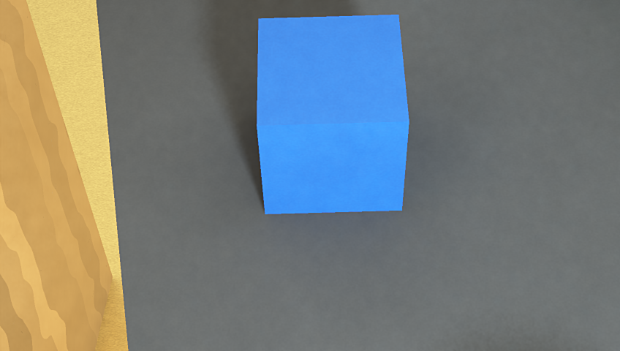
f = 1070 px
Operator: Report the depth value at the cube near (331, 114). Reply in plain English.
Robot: The cube near (331, 114) has a depth from the camera of 0.310m.
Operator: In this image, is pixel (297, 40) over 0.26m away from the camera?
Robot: yes
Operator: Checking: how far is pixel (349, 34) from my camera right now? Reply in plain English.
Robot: Along the camera's viewing axis, pixel (349, 34) is 0.330m out.
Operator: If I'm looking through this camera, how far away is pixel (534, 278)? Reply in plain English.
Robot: Looking through the camera, pixel (534, 278) is about 0.326m away.
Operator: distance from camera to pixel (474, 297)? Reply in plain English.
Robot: From the lens, pixel (474, 297) is about 0.322m away.
